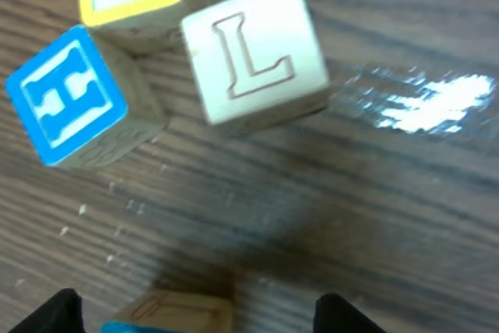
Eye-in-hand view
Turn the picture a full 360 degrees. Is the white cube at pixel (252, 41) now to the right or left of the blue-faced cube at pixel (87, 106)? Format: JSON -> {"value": "right"}
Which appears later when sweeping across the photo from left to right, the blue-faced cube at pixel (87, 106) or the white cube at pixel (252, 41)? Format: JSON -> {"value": "the white cube"}
